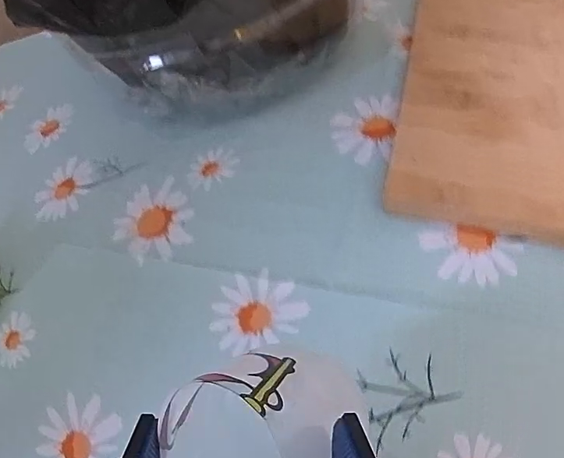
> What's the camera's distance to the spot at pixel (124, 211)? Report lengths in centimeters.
about 33.1 centimeters
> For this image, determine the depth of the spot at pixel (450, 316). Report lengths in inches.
about 9.3 inches
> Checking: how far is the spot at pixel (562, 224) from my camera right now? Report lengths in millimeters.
about 232 millimeters
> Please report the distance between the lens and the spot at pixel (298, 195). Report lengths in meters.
about 0.299 meters
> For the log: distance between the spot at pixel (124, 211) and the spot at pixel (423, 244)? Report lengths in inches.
about 8.0 inches
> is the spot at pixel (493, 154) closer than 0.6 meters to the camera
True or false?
true
